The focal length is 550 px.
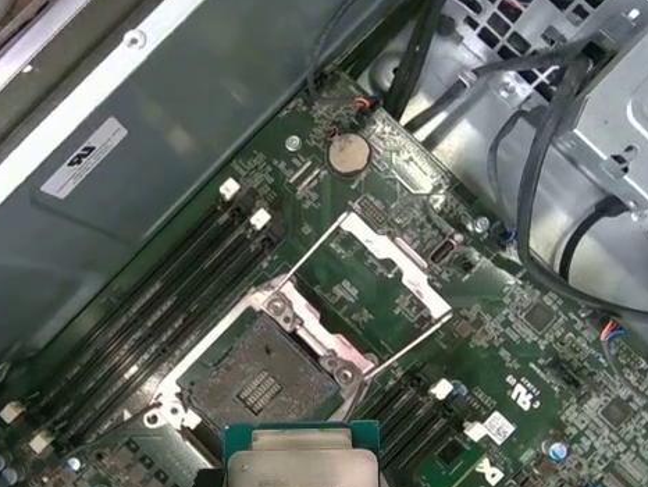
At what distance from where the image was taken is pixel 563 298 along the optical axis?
0.28 m

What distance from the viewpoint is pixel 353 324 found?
27.1cm

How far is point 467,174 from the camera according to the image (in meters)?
0.30

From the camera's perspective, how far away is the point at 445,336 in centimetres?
27.4

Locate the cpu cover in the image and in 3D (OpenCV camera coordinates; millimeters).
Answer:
(399,259), at (37, 8, 276)

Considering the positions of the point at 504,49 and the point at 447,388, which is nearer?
the point at 447,388

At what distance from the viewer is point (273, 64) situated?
232 millimetres

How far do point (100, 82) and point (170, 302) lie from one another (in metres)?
0.16

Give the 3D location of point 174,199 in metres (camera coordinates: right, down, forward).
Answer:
(-0.072, -0.021, 0.261)

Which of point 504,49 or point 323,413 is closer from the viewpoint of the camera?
point 323,413

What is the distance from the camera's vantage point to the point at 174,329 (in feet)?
0.87

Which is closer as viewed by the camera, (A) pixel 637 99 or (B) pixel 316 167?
(A) pixel 637 99

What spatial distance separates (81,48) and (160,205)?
5.14 inches

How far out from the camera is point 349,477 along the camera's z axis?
0.487ft

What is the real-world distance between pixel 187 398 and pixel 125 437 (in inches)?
1.45

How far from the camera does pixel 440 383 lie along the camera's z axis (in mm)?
252

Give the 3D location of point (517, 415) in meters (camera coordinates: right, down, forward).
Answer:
(0.094, 0.084, 0.272)
